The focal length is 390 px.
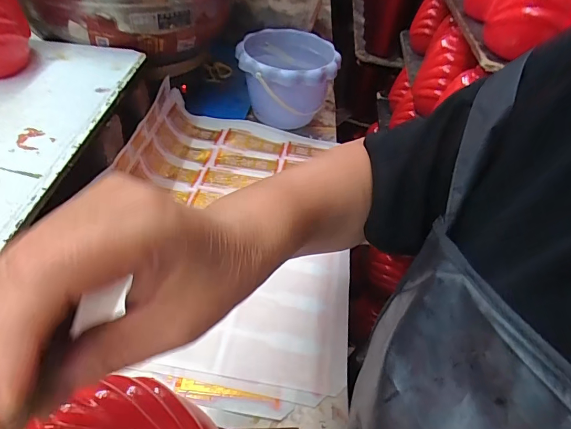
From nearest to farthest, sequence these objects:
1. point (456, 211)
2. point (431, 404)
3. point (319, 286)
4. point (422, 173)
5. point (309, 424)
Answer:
point (431, 404), point (456, 211), point (422, 173), point (309, 424), point (319, 286)

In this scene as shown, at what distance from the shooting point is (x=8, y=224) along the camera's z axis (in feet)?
0.97

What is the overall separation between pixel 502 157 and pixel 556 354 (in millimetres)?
110

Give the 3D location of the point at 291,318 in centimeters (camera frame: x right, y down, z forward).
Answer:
(0.6, 10.8, 40.8)

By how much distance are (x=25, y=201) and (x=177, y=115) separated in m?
0.32

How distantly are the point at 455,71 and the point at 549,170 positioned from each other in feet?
1.63

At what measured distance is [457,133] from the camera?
0.27 metres

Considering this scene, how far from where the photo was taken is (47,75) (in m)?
0.44

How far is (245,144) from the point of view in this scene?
62.3 centimetres

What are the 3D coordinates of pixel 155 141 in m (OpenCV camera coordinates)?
(-0.179, -0.100, 0.540)

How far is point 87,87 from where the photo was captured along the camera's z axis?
43.2 centimetres

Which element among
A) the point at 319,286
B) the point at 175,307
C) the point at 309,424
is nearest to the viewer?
the point at 175,307

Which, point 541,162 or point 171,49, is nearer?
point 541,162

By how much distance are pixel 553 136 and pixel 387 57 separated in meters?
1.18

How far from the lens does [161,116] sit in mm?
556

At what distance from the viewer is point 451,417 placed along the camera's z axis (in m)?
0.20

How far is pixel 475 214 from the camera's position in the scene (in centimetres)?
23.2

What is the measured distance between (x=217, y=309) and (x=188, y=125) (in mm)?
498

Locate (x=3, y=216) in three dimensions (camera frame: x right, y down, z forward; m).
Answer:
(-0.217, 0.002, 0.302)

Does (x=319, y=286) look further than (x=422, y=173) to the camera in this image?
Yes

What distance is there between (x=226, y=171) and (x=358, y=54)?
898mm

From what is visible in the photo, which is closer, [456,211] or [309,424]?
[456,211]

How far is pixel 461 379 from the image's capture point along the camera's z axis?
0.670ft
